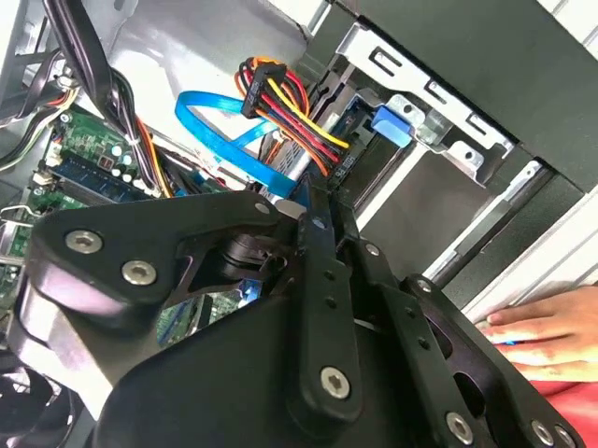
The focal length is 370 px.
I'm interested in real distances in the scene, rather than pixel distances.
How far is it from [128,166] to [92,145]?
3.1cm

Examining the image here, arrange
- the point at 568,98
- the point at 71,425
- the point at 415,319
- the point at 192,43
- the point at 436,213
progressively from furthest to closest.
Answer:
1. the point at 71,425
2. the point at 192,43
3. the point at 436,213
4. the point at 568,98
5. the point at 415,319

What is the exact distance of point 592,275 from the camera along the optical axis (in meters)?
0.408

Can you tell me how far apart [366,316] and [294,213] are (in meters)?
0.043

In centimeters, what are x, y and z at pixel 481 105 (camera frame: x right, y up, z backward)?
(6.9, 4.3, -13.7)

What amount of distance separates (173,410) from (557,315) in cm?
44.2

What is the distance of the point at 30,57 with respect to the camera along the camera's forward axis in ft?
0.680

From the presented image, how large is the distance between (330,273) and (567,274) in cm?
42.9

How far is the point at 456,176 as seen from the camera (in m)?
0.223

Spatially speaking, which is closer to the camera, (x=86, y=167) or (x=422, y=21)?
(x=422, y=21)

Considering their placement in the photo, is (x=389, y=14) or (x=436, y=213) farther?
(x=436, y=213)

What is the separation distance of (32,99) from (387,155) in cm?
20.4

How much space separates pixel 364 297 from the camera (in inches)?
4.38

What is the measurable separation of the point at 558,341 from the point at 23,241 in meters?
0.518

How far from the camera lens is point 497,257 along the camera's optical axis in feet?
0.552

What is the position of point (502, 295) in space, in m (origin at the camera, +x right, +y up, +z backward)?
(0.231, -0.084, -0.415)

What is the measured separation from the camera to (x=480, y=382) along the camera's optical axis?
3.82 inches

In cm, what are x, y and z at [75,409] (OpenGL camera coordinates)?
(-19.8, -16.7, -32.5)

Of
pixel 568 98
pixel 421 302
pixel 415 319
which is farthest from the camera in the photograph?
pixel 568 98

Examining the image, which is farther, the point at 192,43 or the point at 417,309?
the point at 192,43

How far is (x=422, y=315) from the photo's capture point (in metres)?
0.097

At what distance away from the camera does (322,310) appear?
0.263 feet

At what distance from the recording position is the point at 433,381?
0.075 metres
